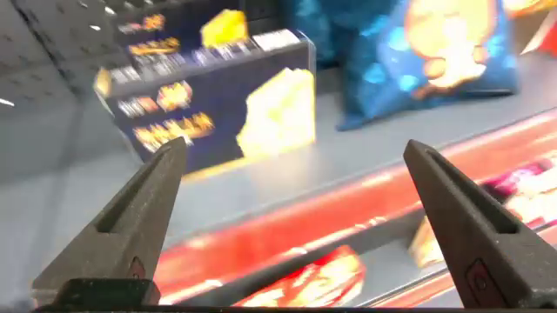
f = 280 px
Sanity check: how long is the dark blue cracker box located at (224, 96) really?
163 mm
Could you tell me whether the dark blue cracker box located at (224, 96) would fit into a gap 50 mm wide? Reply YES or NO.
NO
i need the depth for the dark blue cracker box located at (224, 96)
231 mm
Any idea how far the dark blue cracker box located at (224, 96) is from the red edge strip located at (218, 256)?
133 mm
